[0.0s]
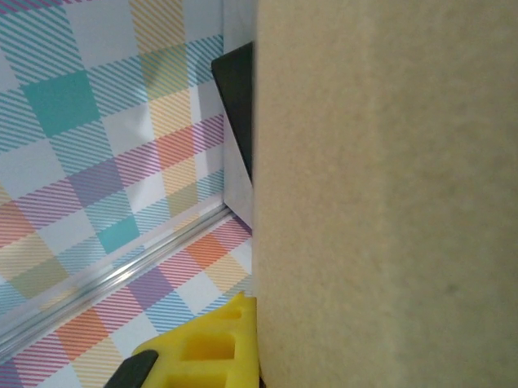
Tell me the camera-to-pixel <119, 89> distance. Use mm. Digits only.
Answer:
530
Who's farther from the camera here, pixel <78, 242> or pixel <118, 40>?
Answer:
pixel <78, 242>
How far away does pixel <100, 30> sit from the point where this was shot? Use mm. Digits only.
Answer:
455
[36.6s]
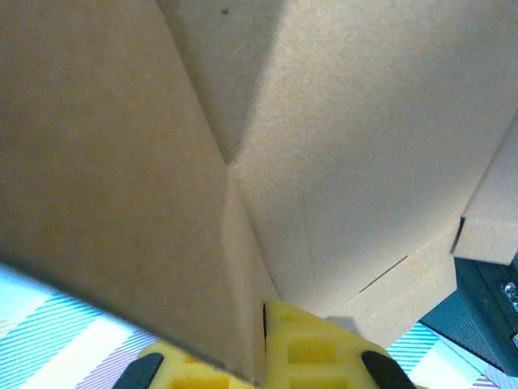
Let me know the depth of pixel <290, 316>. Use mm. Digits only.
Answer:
78
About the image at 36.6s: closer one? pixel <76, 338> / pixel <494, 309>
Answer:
pixel <494, 309>
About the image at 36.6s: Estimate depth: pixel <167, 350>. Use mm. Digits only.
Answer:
63
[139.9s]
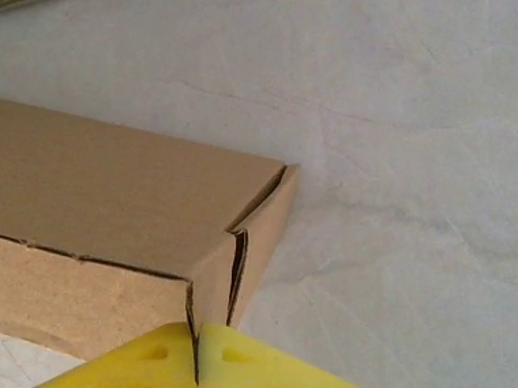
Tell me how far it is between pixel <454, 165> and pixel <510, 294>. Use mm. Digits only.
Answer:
60
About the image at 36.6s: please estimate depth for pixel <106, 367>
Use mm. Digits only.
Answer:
505
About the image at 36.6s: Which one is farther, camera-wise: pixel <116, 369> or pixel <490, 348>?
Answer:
pixel <116, 369>
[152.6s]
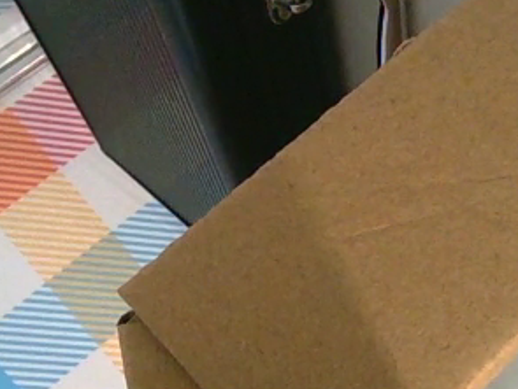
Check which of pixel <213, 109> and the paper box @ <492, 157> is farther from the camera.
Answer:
pixel <213, 109>
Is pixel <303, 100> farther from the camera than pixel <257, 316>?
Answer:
yes
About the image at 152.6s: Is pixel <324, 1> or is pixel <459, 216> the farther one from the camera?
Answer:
pixel <324, 1>
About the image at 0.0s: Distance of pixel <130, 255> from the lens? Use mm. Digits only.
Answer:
819
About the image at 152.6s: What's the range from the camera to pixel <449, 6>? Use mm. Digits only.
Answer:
220
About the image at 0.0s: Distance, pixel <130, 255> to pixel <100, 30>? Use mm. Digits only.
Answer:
547
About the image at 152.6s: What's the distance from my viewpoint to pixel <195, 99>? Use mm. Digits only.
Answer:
255
